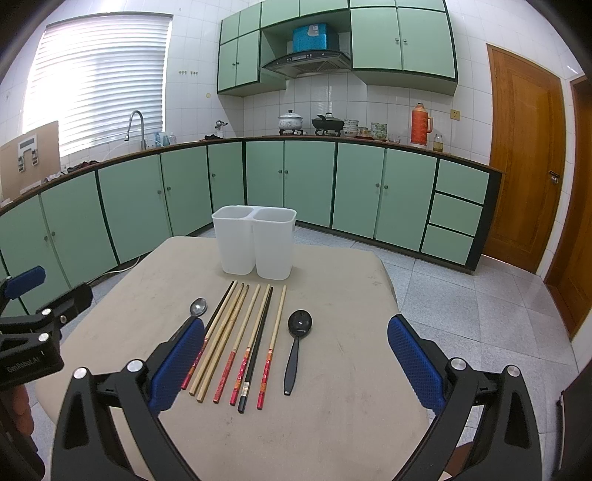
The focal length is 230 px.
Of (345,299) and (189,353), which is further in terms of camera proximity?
(345,299)

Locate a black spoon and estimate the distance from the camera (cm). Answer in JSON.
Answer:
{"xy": [296, 344], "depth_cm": 28.8}

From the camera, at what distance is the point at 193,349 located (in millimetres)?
90

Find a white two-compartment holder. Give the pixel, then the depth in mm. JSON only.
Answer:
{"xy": [254, 241], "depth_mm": 400}

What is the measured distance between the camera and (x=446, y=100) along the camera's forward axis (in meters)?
1.270

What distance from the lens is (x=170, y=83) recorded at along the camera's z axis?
146.1cm

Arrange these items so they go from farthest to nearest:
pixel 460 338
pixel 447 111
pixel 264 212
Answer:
pixel 447 111 → pixel 460 338 → pixel 264 212

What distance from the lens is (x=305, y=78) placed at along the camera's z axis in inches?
72.41

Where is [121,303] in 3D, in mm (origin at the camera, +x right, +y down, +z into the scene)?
(-335, 99, 331)

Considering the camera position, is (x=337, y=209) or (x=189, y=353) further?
(x=337, y=209)

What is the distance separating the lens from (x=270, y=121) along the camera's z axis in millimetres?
2260

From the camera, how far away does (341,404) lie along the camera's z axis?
21.0 cm

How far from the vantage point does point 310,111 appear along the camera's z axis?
1984mm

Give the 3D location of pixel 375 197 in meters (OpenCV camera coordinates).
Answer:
(0.554, -0.383, 1.502)

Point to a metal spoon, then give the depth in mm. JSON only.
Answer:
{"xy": [194, 311], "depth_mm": 336}

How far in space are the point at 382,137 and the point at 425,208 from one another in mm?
580

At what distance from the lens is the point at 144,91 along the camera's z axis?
51.37 inches

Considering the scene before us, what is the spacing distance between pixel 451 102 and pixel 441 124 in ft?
0.787

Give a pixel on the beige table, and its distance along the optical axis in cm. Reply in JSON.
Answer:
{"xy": [344, 370], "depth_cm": 25.3}

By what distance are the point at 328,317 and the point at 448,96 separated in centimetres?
206.1

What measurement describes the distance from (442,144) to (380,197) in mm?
601
